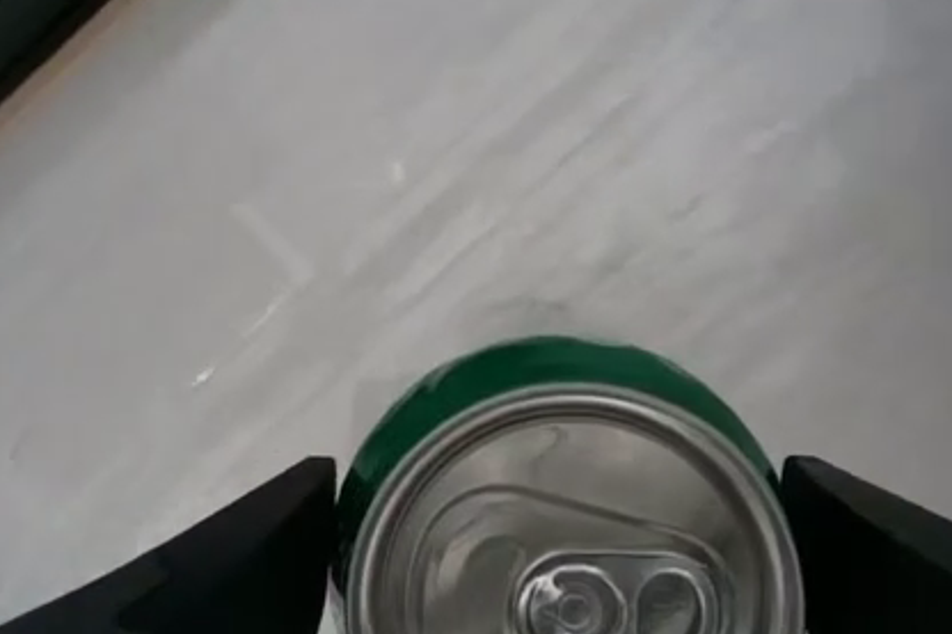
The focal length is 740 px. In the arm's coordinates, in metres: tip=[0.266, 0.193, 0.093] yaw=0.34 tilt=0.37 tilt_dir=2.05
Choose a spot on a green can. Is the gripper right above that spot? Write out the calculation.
Green can: at (575, 566)
Going straight down, the gripper lands at: (523, 495)
Offset right in the picture ≈ 0.005 m
Offset up in the picture ≈ -0.006 m
Picture right, in the arm's axes = (cos(yaw), sin(yaw)) = (cos(0.34), sin(0.34)) = (0.943, 0.333)
Picture up, in the arm's axes = (-sin(yaw), cos(yaw)) = (-0.333, 0.943)
Move = offset right × picture right + offset up × picture up = 0.005 × (0.943, 0.333) + (-0.006) × (-0.333, 0.943) = (0.007, -0.004) m
Goal = tip + move = (0.266, 0.193) + (0.007, -0.004) = (0.273, 0.189) m
Length of the move = √(0.007² + (-0.004)²) = 0.008 m
Lined up (within 0.02 m)? 0.008 < 0.02, so yes
